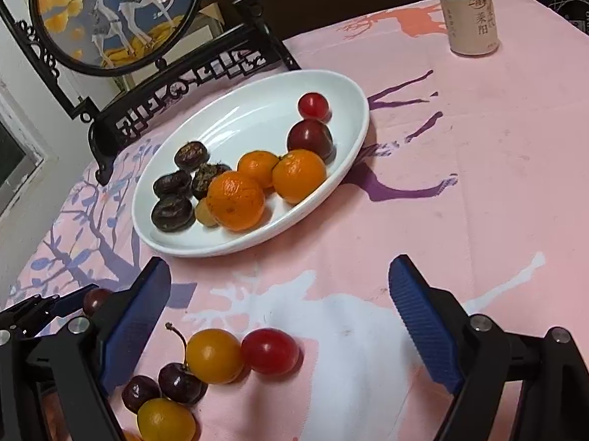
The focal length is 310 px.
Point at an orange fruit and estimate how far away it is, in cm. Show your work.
Position in the image: (299, 173)
Edges: (278, 194), (317, 155)
Size in pixels = sqrt((317 - 278)**2 + (194 - 155)**2) = 55 px
Actual size ~ 4.0 cm
Distance from the camera = focal length * actual size / size in pixels = 310 * 4.0 / 55 = 22.5 cm
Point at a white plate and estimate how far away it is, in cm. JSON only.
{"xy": [256, 115], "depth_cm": 37.3}
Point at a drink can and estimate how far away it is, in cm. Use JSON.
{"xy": [466, 0], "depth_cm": 25.2}
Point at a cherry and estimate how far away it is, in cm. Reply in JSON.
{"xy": [270, 350], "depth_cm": 14.8}
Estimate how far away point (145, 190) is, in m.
0.323
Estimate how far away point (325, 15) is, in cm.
102.6
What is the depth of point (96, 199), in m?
0.458
